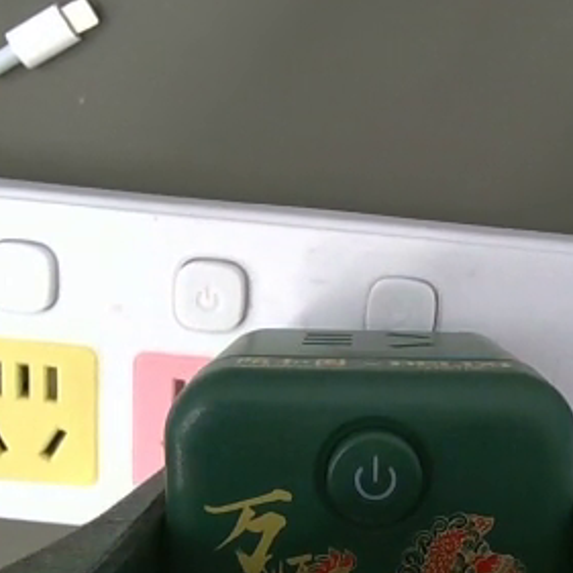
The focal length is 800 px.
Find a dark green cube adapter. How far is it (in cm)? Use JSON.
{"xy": [374, 484], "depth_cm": 10.9}
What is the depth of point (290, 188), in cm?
19.6
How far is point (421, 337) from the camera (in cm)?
15.8
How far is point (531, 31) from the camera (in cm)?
18.7
